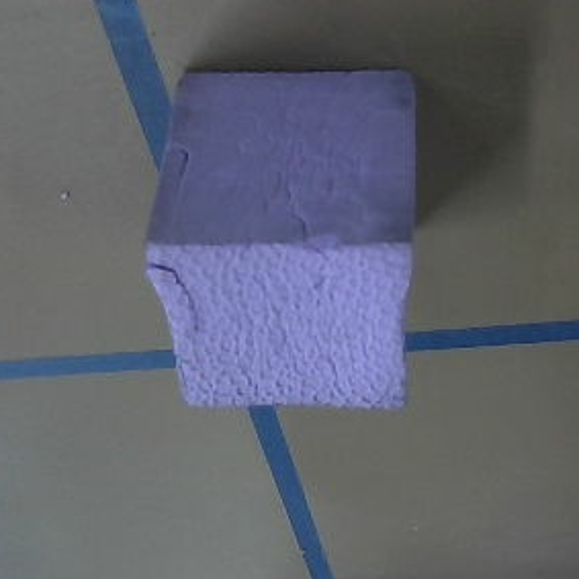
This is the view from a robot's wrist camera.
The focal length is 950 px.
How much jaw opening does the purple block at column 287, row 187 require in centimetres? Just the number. 5.4
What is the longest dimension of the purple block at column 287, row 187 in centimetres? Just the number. 8.0
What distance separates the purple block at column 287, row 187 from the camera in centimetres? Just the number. 20.5
